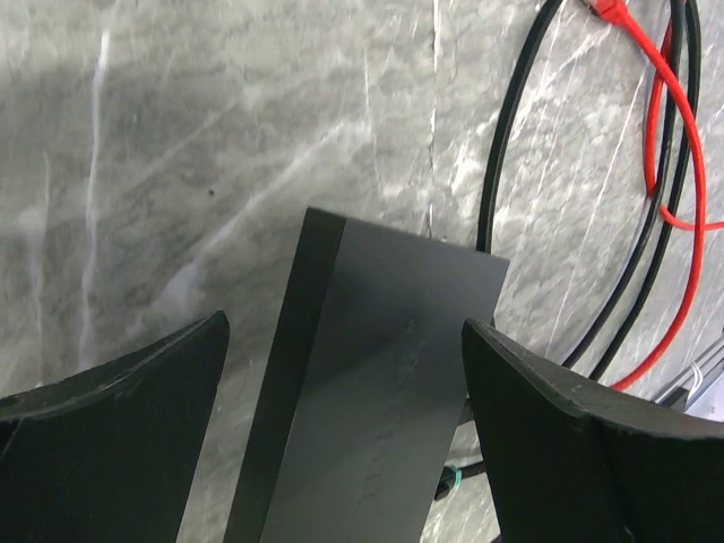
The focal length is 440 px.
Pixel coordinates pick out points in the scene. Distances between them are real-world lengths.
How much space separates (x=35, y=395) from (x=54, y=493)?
0.022m

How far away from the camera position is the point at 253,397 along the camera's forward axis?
0.564 feet

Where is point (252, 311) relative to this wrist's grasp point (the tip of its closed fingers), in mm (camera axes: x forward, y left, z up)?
(12, 33, 4)

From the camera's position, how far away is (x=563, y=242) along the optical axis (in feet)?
0.928

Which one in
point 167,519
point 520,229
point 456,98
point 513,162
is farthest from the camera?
point 520,229

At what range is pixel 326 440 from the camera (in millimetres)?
164

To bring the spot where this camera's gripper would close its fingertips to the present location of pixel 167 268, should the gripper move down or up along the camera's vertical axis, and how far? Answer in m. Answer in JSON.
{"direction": "up", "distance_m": 0.019}

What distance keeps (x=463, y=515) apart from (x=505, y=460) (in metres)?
0.232

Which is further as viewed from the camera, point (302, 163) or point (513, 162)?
point (513, 162)

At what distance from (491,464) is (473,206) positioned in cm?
13.5

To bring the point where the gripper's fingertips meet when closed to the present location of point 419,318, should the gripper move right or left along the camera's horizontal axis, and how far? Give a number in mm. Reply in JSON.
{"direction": "right", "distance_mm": 29}

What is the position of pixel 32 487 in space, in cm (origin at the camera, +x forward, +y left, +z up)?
(6.3, 4.7, -3.1)

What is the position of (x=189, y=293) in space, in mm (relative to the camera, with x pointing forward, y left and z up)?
(145, 56, -6)

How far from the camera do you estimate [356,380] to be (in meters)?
0.166

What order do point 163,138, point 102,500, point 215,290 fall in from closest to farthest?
1. point 102,500
2. point 163,138
3. point 215,290

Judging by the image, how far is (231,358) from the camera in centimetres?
16.1

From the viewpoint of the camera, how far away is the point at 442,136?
0.638 feet

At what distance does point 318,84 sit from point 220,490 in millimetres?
158

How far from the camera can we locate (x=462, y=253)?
0.605 ft

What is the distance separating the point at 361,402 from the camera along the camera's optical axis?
17.0cm

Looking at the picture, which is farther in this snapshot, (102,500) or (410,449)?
(410,449)

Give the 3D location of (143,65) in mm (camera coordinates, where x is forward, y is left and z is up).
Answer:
(120, 60, 57)

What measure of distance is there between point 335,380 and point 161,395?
6.9 centimetres

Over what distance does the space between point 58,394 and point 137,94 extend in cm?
8.3

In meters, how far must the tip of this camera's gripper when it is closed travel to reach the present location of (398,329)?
0.032

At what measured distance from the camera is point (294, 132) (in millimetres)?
152

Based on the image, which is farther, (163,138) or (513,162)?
(513,162)
